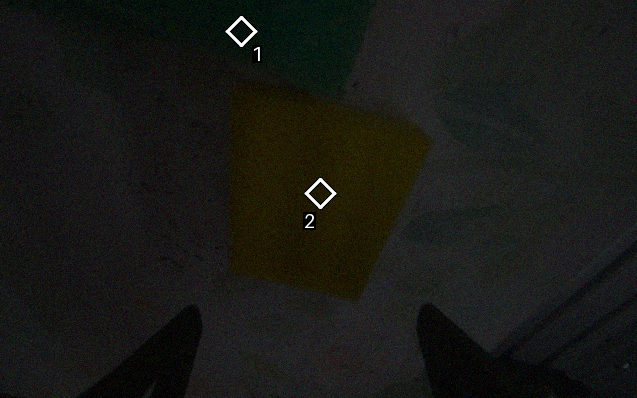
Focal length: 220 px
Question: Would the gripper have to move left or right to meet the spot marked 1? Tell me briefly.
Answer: Left!

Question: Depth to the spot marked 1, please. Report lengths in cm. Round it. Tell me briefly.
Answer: Roughly 5 centimetres.

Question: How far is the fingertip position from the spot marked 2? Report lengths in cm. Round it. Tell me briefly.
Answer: 5 centimetres, roughly.

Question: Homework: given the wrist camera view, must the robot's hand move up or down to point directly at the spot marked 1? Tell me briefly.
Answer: Looks like up.

